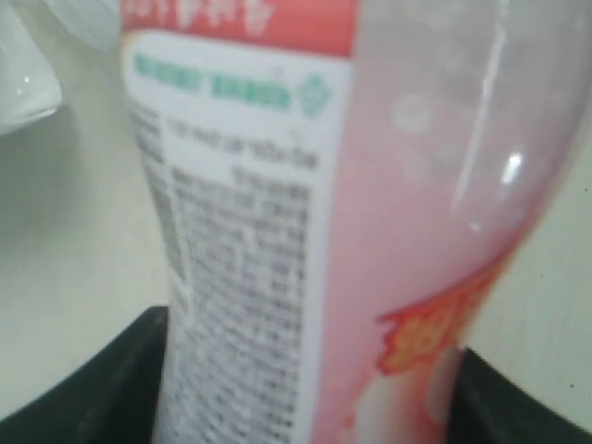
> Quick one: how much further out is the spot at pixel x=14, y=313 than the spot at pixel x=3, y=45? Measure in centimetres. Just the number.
9.0
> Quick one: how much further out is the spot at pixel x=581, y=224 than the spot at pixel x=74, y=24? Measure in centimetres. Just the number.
5.3
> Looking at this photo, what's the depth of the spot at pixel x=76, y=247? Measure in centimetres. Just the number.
26.4
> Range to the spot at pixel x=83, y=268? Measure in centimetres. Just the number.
26.9
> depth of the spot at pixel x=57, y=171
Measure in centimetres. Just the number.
25.0
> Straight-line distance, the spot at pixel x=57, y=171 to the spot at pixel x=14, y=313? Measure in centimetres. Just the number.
8.8
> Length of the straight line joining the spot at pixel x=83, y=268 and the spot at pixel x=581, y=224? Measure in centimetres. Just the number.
23.3
